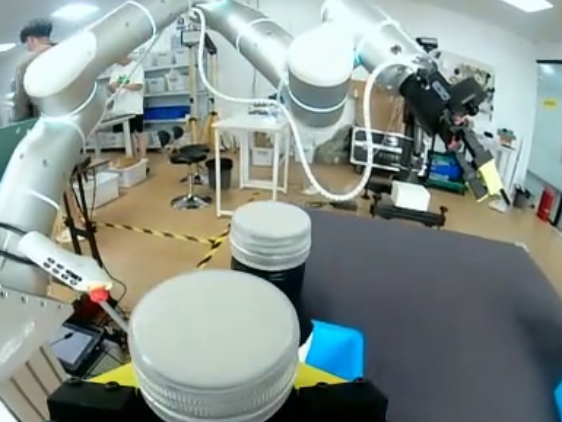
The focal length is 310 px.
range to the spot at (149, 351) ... 0.061 meters.
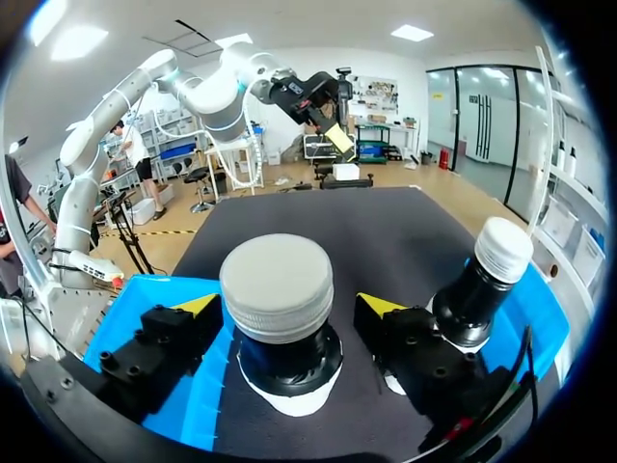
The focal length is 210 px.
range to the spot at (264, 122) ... 3.677 meters.
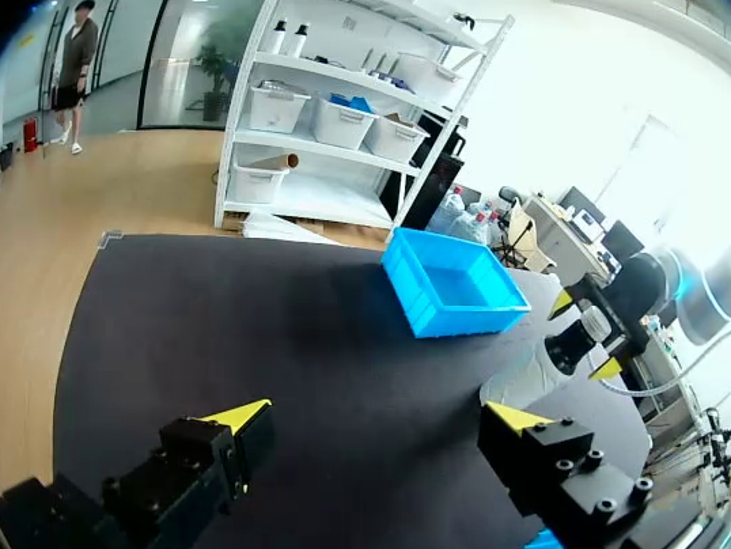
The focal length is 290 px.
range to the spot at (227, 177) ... 1.367 meters.
